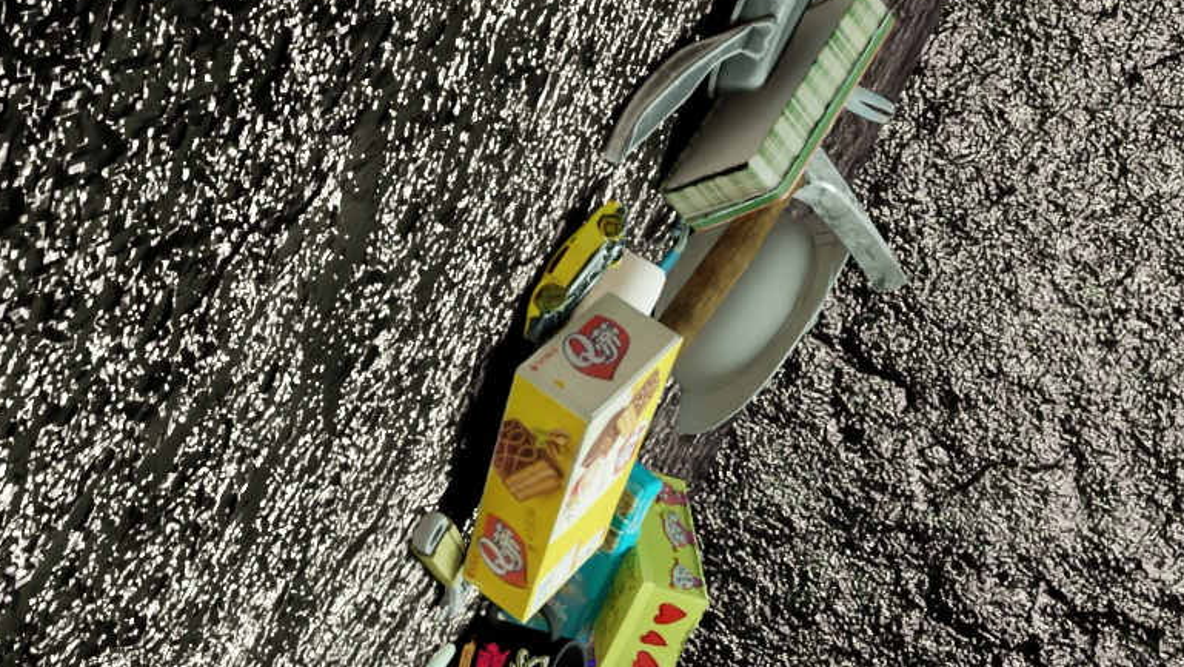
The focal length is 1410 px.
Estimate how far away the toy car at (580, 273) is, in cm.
89.5
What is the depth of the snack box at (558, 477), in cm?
97.4
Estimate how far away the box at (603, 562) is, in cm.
141.8
